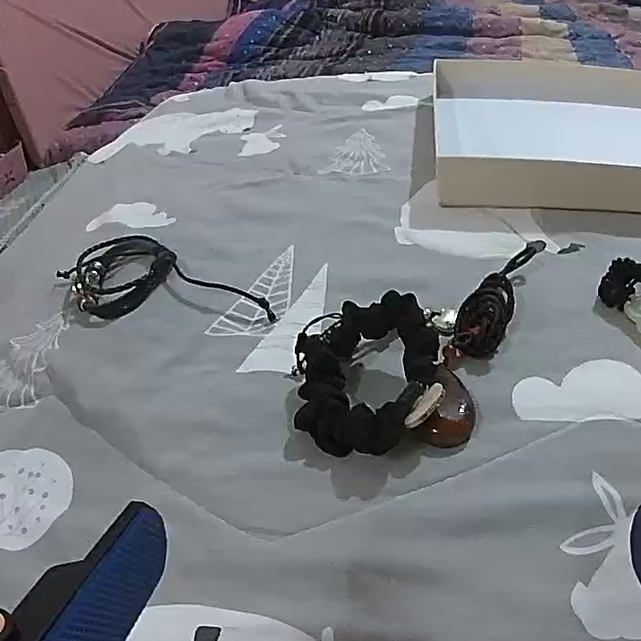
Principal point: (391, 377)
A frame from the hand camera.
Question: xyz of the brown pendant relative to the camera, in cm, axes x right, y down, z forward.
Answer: (2.0, 3.0, 21.5)

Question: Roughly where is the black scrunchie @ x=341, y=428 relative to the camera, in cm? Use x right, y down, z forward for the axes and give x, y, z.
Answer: (-2.0, 2.9, 20.9)

